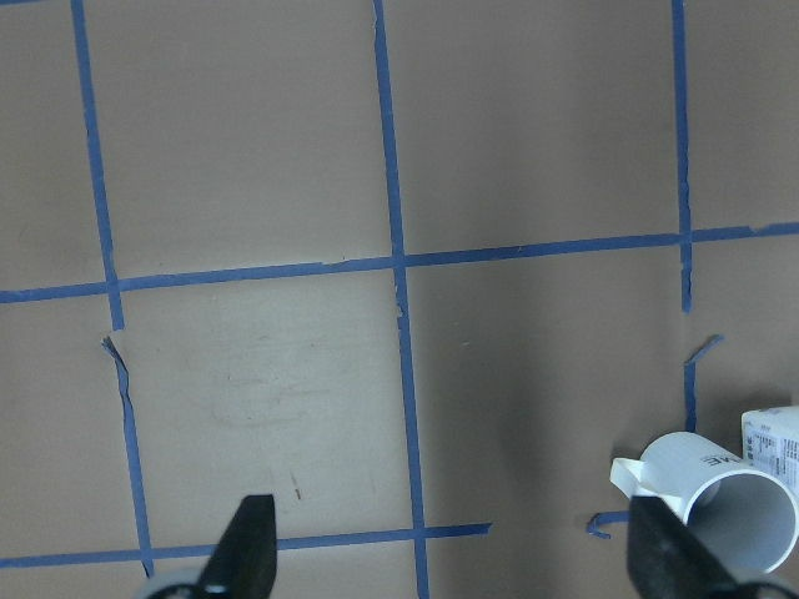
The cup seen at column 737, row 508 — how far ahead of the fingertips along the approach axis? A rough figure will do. About 11 inches along the axis.
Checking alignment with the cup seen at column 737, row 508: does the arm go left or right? I'd say right.
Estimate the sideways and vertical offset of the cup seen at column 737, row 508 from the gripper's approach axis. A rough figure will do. Move 10 inches to the right and 6 inches down.
